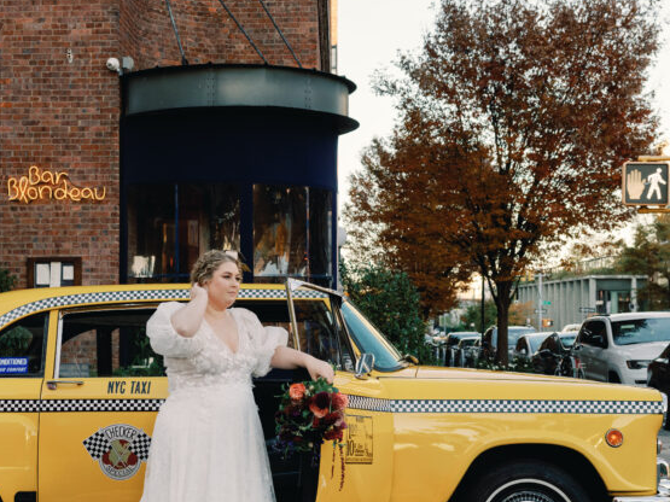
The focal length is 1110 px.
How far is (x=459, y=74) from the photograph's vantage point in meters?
23.4

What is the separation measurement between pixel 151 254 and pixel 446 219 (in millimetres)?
9114

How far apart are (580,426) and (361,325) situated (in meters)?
1.45

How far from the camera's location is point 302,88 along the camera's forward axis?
1545cm

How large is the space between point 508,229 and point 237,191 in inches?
357

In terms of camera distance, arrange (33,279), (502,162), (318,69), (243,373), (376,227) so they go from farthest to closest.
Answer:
(376,227) > (502,162) > (318,69) > (33,279) > (243,373)

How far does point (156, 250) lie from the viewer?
50.6 ft

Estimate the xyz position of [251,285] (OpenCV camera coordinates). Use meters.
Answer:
(-0.52, 0.21, 6.90)

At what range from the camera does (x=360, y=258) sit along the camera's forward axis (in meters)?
43.8

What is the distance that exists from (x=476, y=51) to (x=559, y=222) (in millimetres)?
3934

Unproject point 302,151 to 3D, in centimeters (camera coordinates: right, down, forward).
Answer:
(-47, -143, 1601)

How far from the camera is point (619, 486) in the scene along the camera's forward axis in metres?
6.50

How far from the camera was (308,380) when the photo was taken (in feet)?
20.9

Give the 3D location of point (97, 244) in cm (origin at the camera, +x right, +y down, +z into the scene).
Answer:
(-311, -9, 1444)

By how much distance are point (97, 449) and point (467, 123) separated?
59.2ft

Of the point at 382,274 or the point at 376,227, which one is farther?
the point at 376,227

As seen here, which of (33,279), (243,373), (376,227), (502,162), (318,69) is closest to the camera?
(243,373)

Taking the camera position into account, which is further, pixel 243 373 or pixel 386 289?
pixel 386 289

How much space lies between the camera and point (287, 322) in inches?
260

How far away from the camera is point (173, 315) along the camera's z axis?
578 centimetres

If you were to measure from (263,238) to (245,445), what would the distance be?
998 cm

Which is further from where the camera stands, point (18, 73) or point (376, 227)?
point (376, 227)

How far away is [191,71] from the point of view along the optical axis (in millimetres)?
14861
